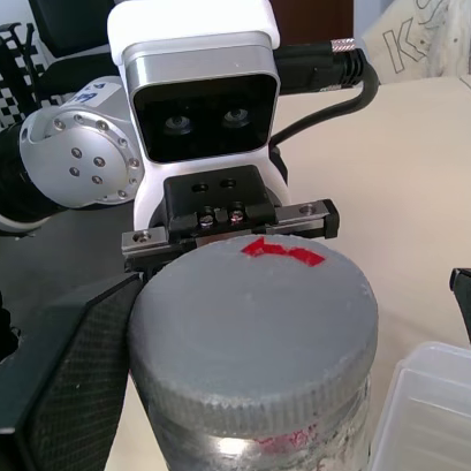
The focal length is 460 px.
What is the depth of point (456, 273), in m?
0.100
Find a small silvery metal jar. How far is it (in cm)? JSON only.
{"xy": [253, 332], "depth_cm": 8.0}
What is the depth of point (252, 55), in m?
0.128
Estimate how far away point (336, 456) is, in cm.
8.2
